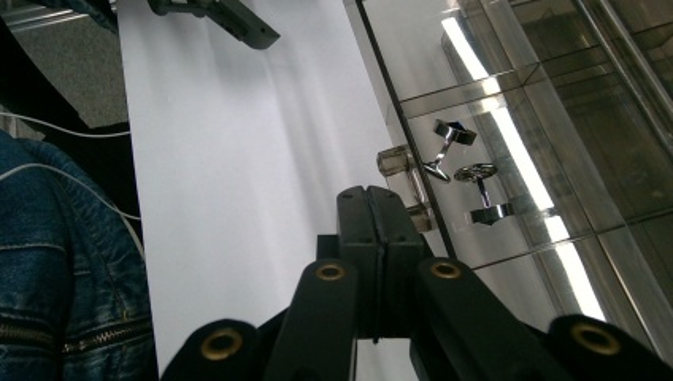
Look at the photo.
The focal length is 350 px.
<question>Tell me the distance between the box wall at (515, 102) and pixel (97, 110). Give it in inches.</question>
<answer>47.2 in</answer>
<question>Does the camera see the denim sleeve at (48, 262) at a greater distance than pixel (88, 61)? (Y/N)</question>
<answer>N</answer>
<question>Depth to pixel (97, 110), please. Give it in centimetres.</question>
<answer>103.7 cm</answer>
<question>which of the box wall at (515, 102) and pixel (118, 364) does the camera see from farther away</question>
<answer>pixel (118, 364)</answer>
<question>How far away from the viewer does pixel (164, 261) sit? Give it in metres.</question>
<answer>0.212 m</answer>
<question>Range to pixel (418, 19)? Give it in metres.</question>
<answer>0.259 m</answer>
